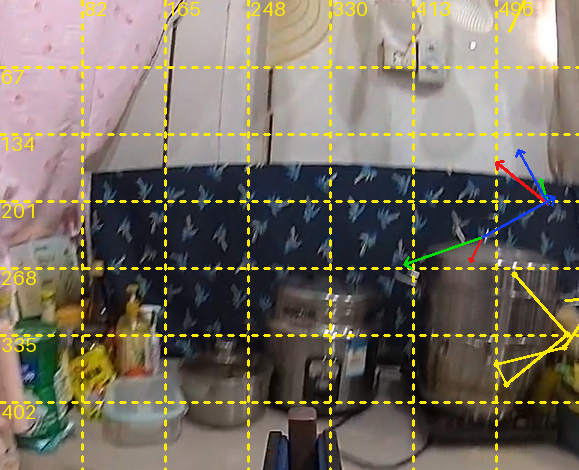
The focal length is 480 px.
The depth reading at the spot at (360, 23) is 126 cm.
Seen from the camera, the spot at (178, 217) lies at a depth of 120 cm.
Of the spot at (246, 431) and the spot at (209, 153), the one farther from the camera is the spot at (209, 153).
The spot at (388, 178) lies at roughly 115 cm from the camera.
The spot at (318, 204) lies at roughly 117 cm from the camera.
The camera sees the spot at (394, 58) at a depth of 123 cm.
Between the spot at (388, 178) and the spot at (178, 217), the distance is 53 cm.
